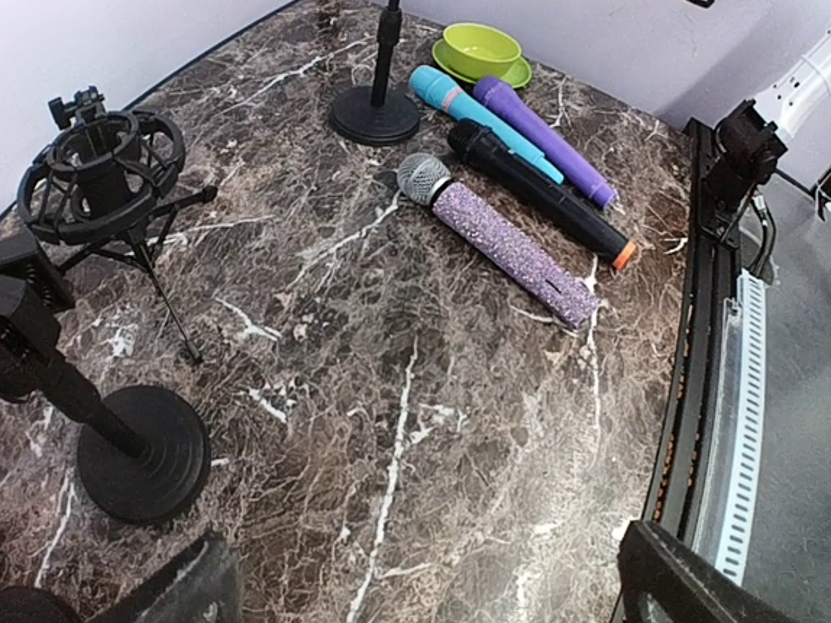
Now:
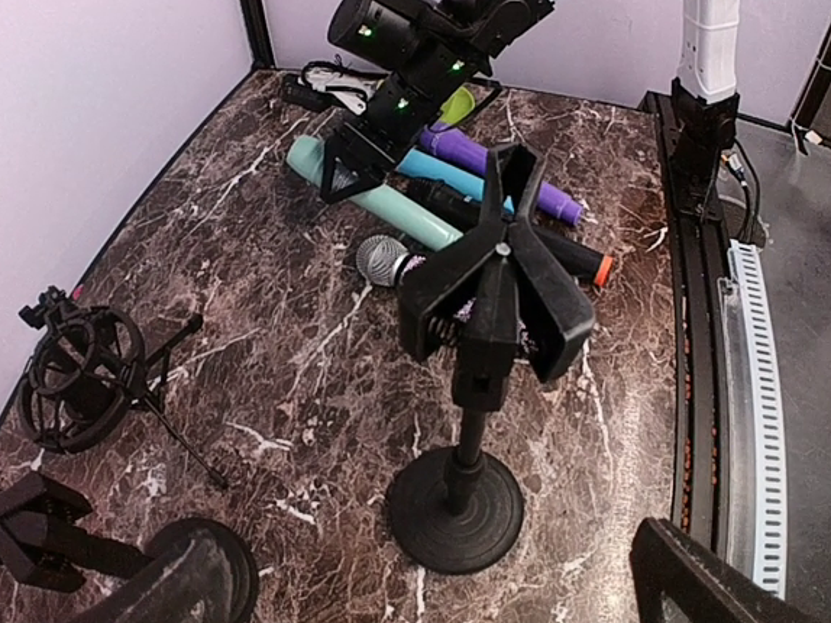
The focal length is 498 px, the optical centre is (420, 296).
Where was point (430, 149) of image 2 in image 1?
[482, 100]
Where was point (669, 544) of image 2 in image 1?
on the gripper
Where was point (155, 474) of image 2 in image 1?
[124, 334]
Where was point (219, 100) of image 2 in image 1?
[280, 5]
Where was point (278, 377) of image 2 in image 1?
[282, 266]
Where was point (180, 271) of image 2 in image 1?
[203, 144]
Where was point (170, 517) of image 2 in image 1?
[128, 381]
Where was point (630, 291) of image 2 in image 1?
[643, 283]
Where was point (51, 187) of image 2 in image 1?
[97, 27]
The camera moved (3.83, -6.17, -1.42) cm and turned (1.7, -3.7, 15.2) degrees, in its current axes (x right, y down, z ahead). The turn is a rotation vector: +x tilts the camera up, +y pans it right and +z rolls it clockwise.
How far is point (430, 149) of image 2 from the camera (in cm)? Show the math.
Same point in image 1: (482, 100)
Lens distortion: too large to triangulate
Depth ~ 62.1 cm
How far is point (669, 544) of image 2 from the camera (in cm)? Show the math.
Same point in image 1: it moves with the camera, so can't triangulate
Depth ~ 7.7 cm
